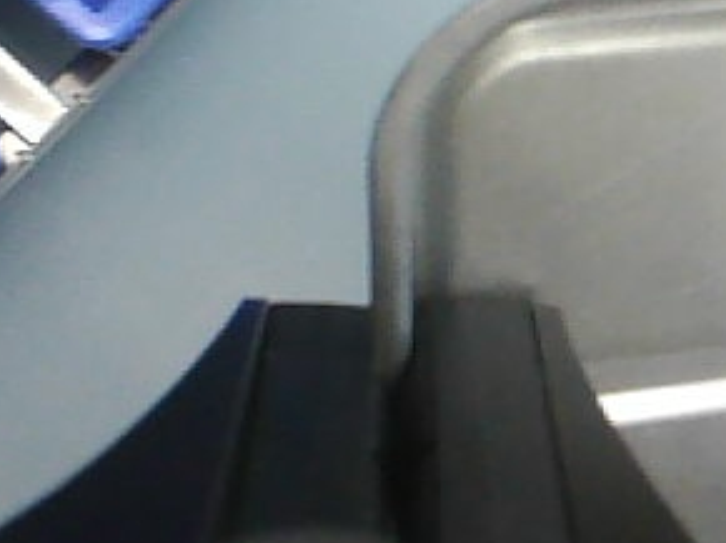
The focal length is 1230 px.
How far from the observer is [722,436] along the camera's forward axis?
161mm

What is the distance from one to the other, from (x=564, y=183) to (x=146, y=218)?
2.651ft

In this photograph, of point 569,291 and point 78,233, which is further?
point 78,233

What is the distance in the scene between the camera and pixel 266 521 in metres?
0.085

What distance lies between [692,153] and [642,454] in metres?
0.041

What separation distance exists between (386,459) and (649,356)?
6.6 cm

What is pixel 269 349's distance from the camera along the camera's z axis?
10.7 cm

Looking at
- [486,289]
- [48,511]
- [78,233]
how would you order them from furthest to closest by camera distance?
1. [78,233]
2. [486,289]
3. [48,511]

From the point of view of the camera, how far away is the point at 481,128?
136 mm

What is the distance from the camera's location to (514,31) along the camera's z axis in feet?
0.435

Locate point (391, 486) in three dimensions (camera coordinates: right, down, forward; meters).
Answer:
(0.002, 0.016, 0.098)

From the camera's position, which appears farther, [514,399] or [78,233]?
[78,233]

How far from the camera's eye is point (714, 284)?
0.151 m

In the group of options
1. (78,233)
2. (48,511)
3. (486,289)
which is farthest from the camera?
(78,233)

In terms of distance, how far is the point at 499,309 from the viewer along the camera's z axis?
4.67 inches

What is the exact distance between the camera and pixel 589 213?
0.462ft

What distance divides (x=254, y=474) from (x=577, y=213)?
63 mm

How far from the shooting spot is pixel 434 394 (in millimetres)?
103

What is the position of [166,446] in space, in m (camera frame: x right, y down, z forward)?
(-0.014, 0.013, 0.092)

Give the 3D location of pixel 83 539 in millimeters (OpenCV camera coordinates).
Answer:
(-17, 16, 79)

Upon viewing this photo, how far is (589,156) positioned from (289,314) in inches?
1.78
